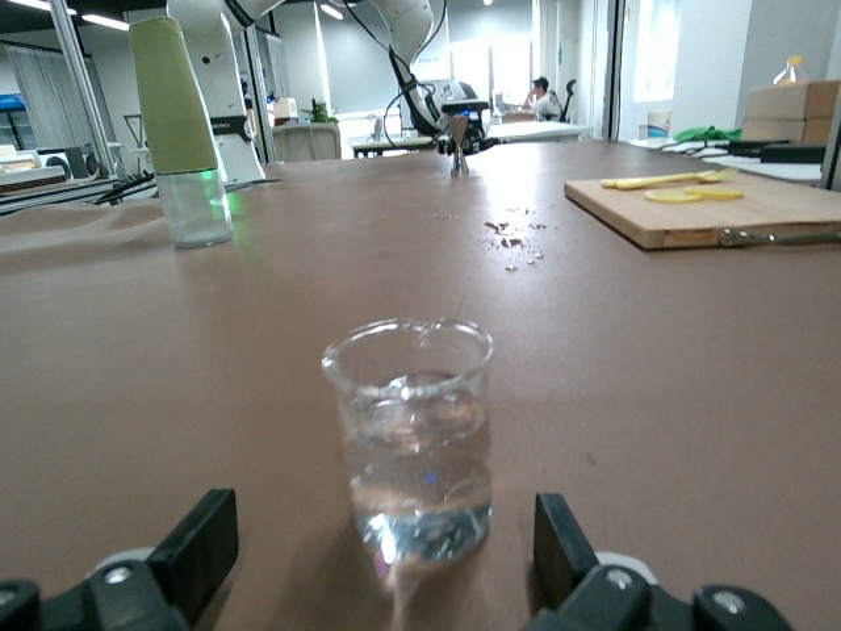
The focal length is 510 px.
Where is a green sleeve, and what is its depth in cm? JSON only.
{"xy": [179, 125], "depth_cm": 53.0}
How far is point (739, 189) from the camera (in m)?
0.575
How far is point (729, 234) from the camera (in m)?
0.418
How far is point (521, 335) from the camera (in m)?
0.292
